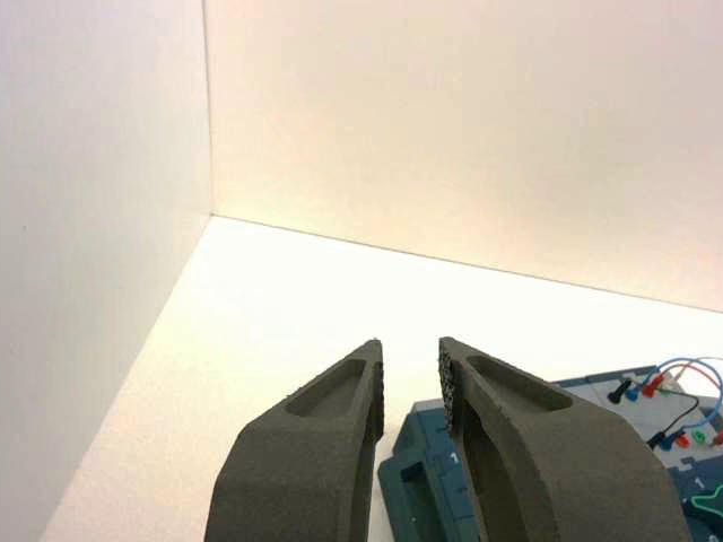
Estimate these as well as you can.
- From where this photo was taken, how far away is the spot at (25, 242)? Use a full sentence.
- In this image, the depth of the spot at (25, 242) is roughly 34.9 centimeters.
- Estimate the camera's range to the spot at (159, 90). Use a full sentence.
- The spot at (159, 90) is at a depth of 51.3 centimeters.
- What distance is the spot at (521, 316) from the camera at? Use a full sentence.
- The depth of the spot at (521, 316) is 68.9 centimeters.
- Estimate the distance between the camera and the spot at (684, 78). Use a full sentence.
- The distance between the lens and the spot at (684, 78) is 54.0 centimeters.
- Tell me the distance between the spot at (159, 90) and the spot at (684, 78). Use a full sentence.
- The distance from the spot at (159, 90) to the spot at (684, 78) is 57.7 centimeters.
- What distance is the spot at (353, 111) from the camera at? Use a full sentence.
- The spot at (353, 111) sits 62.2 centimeters from the camera.
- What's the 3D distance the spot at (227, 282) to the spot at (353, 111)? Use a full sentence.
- The spot at (227, 282) and the spot at (353, 111) sit about 28.0 centimeters from each other.
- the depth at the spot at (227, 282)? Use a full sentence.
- The distance between the lens and the spot at (227, 282) is 66.4 centimeters.
